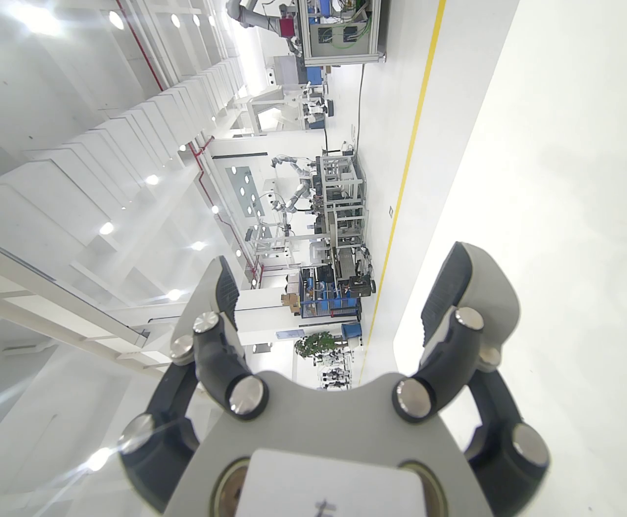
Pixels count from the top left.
How far is the surface at 138,16 from where the picture was taken?
=> approximately 2.47 m
Check whether the surface at 393,232 lies at a greater depth than the surface at 323,165. Answer yes or no.
=> no
Depth ordering question: the surface at 272,263 in front of the surface at 122,64 relative to the camera? Answer yes or no.
=> no
Depth of the surface at 543,193 from the viewer?
=> approximately 0.21 m
please estimate depth for the surface at 74,192
=> approximately 2.39 m
